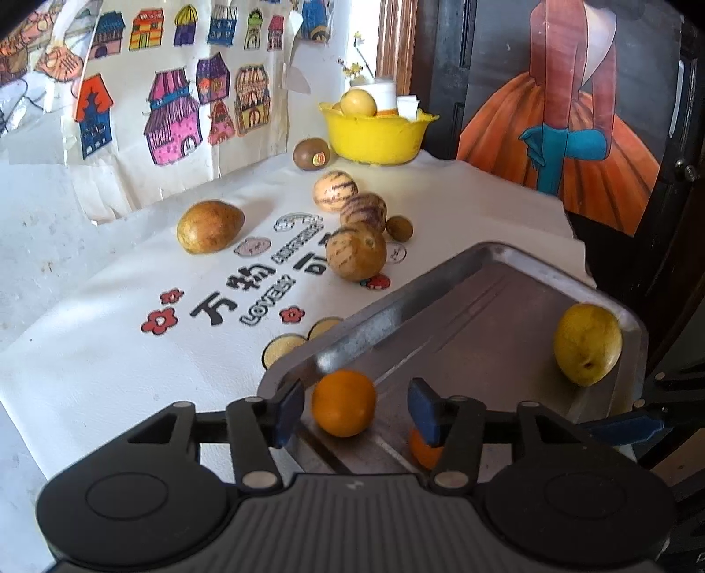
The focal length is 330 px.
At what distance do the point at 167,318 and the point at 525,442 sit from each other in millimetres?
248

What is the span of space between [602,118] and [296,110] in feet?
2.512

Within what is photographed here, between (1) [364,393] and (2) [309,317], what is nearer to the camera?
(1) [364,393]

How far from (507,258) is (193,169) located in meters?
0.376

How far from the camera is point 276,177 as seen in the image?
1.553 ft

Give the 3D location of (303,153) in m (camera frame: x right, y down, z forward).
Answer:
(-0.084, -0.245, 0.482)

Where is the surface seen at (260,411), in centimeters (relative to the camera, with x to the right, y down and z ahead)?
(-3.2, 3.5, 10.2)

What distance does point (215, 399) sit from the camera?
0.177 m

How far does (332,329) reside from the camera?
0.213 metres

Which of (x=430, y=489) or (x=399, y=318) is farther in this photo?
(x=399, y=318)

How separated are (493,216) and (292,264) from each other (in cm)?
29.2

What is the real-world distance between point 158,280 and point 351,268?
0.178 m

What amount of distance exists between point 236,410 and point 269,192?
1.277ft

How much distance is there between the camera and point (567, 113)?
0.601m

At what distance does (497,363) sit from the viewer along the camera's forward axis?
0.215m

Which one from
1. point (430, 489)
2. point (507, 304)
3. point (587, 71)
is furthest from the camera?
point (587, 71)

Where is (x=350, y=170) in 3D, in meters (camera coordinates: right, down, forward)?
(-0.007, -0.228, 0.516)

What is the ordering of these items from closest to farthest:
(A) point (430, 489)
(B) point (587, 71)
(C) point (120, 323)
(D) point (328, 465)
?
(A) point (430, 489) → (D) point (328, 465) → (C) point (120, 323) → (B) point (587, 71)

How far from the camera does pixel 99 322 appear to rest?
0.690ft

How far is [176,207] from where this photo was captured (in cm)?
34.0

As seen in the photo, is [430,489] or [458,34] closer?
[430,489]

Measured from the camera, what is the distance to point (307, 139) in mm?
486

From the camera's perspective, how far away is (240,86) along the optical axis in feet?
1.141
